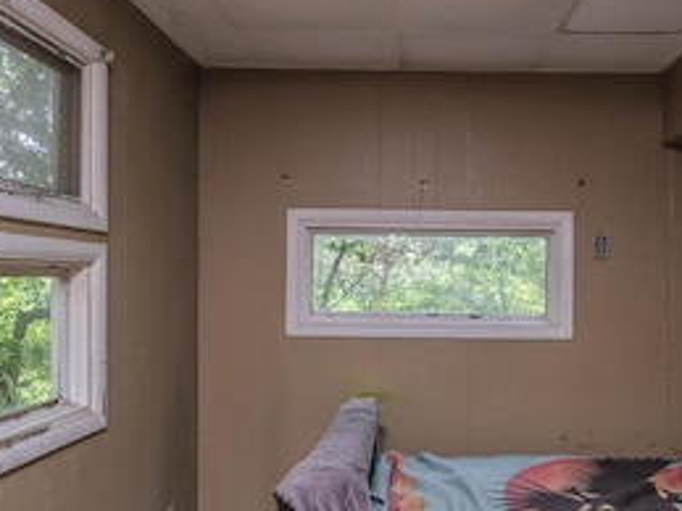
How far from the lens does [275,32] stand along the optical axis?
2.62 meters

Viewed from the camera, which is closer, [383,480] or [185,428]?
[383,480]

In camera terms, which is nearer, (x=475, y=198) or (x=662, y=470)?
(x=662, y=470)

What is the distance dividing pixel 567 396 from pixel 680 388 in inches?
19.1

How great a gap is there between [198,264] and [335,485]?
1.66 m

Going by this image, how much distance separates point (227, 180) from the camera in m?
3.09

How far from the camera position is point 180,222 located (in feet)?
9.33

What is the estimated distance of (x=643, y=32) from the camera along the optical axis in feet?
8.02

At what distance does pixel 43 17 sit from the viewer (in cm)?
184

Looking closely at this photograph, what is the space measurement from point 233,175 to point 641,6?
5.72 feet

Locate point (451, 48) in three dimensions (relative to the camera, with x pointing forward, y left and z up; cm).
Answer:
(269, -44, 79)

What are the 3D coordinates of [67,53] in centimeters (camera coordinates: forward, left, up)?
(202, 74, 54)

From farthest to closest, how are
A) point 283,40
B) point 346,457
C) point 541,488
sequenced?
1. point 283,40
2. point 541,488
3. point 346,457

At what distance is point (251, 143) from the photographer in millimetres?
3092

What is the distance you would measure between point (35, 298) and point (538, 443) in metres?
2.03

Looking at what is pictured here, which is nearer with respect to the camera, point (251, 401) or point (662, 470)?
point (662, 470)

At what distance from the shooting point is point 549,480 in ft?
7.56

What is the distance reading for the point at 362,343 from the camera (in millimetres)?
2989

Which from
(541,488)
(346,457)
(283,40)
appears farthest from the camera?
(283,40)

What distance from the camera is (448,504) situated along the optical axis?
6.93 ft

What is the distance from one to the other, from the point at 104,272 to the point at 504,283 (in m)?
1.65

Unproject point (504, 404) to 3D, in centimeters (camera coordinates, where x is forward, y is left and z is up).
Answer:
(291, -72, -65)

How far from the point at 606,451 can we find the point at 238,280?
176 centimetres
